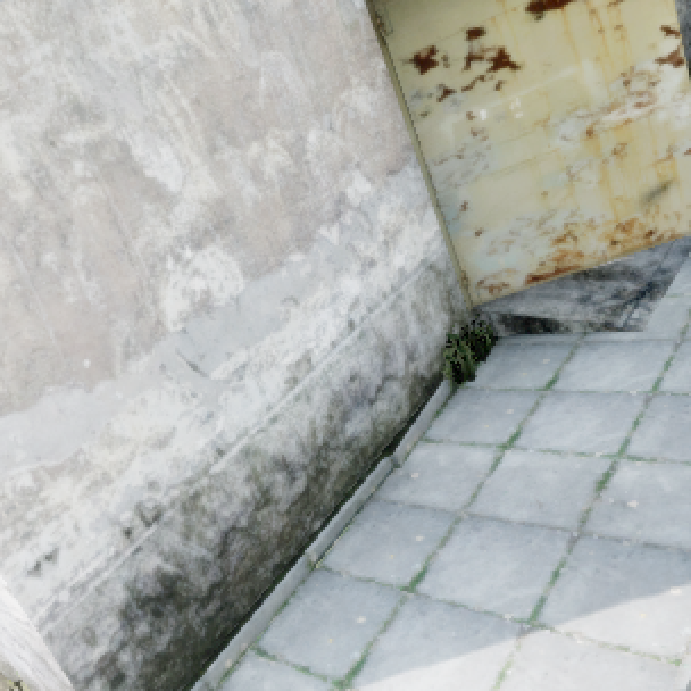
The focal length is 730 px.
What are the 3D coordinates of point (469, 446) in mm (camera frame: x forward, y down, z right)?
(7808, 1025, 1175)

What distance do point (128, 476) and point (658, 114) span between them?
23.1ft

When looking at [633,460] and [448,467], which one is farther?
[448,467]

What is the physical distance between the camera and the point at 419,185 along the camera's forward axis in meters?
8.91

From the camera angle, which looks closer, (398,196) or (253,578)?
(253,578)

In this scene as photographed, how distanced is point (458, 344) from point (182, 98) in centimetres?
471

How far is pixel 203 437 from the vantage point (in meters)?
6.20

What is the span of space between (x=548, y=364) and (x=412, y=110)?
3.28m

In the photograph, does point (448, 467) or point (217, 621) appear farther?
point (448, 467)

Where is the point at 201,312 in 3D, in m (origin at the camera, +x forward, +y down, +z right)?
(6.21, -0.29, -1.28)

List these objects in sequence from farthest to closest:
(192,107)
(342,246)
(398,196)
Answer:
(398,196), (342,246), (192,107)

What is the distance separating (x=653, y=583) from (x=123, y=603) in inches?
152

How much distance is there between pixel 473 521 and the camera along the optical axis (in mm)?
6778

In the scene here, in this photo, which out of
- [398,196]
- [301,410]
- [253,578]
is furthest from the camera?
[398,196]

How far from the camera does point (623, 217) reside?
9347mm

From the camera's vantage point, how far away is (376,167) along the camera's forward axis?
825 centimetres

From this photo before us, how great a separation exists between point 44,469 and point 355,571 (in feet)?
9.82

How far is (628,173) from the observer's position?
914 centimetres

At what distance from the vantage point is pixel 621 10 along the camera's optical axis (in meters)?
8.42

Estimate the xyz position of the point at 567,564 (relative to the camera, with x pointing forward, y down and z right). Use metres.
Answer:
(6.04, 1.68, 1.62)

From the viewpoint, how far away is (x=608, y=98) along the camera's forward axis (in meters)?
8.78

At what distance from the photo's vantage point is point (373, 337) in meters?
8.15

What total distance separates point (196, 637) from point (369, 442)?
2853 millimetres
